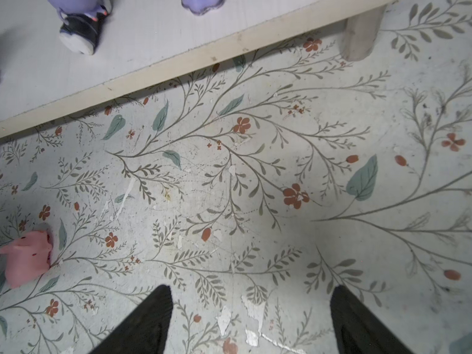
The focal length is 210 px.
end effector tip to the pink pig toy distance (inches) = 9
